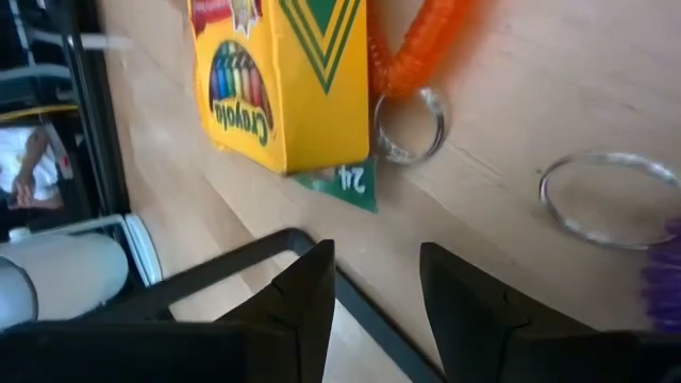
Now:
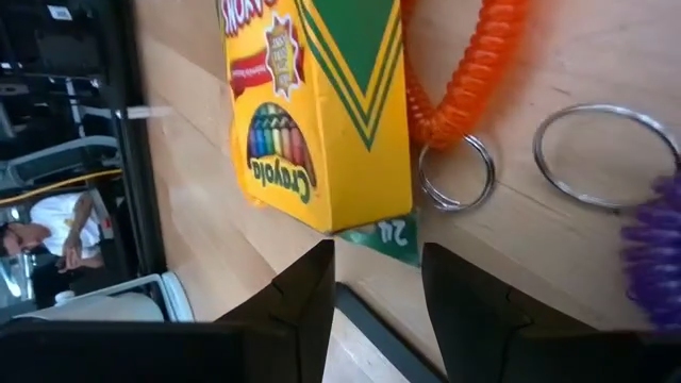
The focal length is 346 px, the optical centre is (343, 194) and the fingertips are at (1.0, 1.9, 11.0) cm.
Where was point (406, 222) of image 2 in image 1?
[365, 170]
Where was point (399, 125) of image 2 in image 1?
[358, 68]
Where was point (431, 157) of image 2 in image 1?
[388, 110]
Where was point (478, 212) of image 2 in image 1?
[424, 164]
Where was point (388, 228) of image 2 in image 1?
[348, 175]
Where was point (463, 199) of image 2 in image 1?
[413, 150]
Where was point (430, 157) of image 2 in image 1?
[387, 110]
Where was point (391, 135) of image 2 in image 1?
[349, 78]
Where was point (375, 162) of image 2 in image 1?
[332, 105]
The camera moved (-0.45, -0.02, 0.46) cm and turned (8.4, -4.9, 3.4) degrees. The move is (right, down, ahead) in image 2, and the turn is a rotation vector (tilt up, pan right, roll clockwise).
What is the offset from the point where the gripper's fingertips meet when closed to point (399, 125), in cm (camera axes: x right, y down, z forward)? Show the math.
In image 1: (358, 68)
Lens distortion: small
Without the rotation = (358, 68) rotated by (-8.4, 4.9, -3.4) degrees = (381, 121)
Parallax in x = 381 − 399 = -18 px
Pixels from centre = 381 − 343 = 38 px
Depth = (focal length × move right − pixels from centre × move ahead) / parallax = (346 × (-0.45) − 38 × 0.46) / (-18) = (-155.7 − 17.48) / (-18) = -173.18 / (-18) = 9.6 cm
Right of the camera = (x − centre x) × depth / focal length = (399 − 343) × 9.6 / 346 = 1.6 cm
Down from the camera = (y − centre y) × depth / focal length = (125 − 194) × 9.6 / 346 = -1.9 cm
From the fingertips = (right, down, depth) − fingertips = (1.6, -1.9, 9.6) − (1.0, 1.9, 11.0) = (0.6, -3.8, -1.4) cm
Is that point where the fingertips would close? no
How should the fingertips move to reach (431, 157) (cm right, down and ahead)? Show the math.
In image 1: (388, 110)
Lens distortion: small
Without the rotation = (388, 110) rotated by (-8.4, 4.9, -3.4) degrees = (413, 158)
Parallax in x = 413 − 431 = -18 px
Pixels from centre = 413 − 343 = 70 px
Depth = (focal length × move right − pixels from centre × move ahead) / parallax = (346 × (-0.45) − 70 × 0.46) / (-18) = (-155.7 − 32.2) / (-18) = -187.9 / (-18) = 10.4 cm
Right of the camera = (x − centre x) × depth / focal length = (431 − 343) × 10.4 / 346 = 2.6 cm
Down from the camera = (y − centre y) × depth / focal length = (157 − 194) × 10.4 / 346 = -1.1 cm
From the fingertips = (right, down, depth) − fingertips = (2.6, -1.1, 10.4) − (1.0, 1.9, 11.0) = (1.6, -3.0, -0.6) cm
Is that point where the fingertips would close? no
